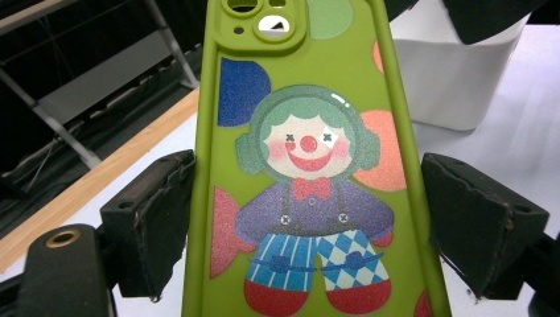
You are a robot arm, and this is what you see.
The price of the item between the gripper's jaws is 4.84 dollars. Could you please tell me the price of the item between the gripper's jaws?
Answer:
4.84 dollars
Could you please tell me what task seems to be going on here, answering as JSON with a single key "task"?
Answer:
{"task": "gripping or picking up a phone case"}
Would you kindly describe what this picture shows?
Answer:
A green phone case with a cartoon clown on it sits between two black gripper jaws, with a white container in the background.
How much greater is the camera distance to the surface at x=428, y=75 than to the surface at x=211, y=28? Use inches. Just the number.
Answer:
6.0
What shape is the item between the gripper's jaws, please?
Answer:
It is a tall rectangle with rounded edges.
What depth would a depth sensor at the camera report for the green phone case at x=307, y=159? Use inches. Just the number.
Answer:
3.5
